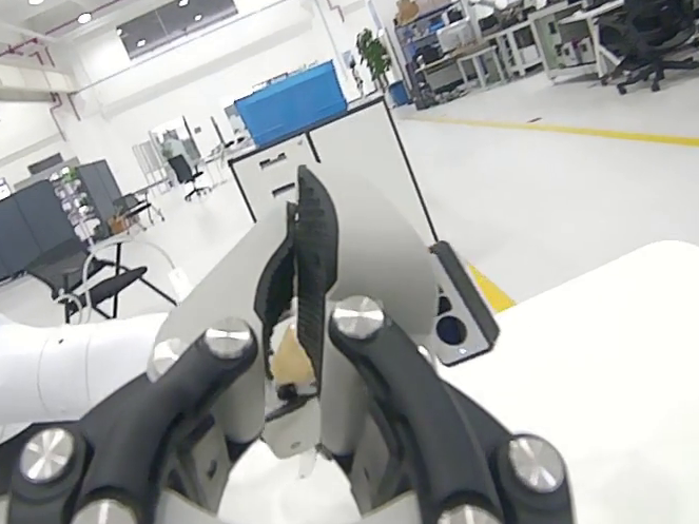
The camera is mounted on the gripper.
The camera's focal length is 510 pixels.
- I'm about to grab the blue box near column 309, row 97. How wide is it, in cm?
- 21.2 cm
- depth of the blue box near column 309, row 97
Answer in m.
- 1.995 m
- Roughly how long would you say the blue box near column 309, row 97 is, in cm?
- 40.5 cm
